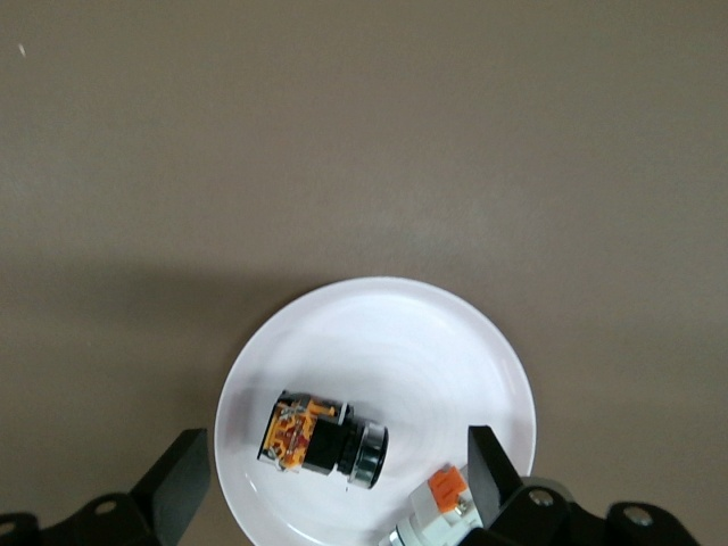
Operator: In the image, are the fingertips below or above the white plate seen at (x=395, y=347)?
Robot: below
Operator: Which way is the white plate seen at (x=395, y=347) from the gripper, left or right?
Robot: right
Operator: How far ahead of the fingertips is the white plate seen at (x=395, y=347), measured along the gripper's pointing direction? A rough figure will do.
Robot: 10 cm
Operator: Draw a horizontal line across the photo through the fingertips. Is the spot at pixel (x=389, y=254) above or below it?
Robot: above
